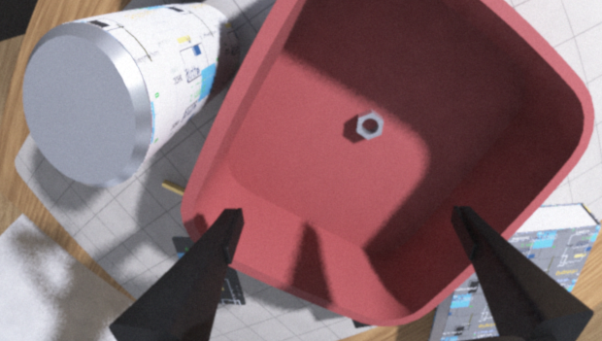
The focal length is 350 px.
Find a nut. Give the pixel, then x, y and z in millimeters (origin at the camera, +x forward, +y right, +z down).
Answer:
(373, 131), at (221, 46, -25)

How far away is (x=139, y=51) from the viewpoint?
10.7cm

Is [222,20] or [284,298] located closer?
[222,20]

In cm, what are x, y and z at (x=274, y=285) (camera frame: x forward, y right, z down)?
(20.5, -1.7, 7.0)

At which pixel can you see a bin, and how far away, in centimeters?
[429, 151], 22.8 centimeters

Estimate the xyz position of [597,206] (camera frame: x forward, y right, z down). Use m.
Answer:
(0.234, 0.266, 0.030)

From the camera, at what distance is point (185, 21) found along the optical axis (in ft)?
0.490

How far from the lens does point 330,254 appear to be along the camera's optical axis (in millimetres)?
248

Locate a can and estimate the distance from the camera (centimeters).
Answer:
(124, 85), 10.2 centimeters

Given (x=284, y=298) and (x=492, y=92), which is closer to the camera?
(x=492, y=92)

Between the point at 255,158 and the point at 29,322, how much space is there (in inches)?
17.75

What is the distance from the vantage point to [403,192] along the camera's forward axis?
0.806 feet

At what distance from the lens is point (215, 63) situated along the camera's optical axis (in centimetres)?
16.8

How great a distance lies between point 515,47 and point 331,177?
148mm

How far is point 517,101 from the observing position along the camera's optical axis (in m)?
0.203

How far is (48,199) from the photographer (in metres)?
0.294

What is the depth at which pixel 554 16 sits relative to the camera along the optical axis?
173mm

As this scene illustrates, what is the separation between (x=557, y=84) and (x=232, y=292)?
1.025 ft

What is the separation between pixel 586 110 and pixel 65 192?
0.405 metres
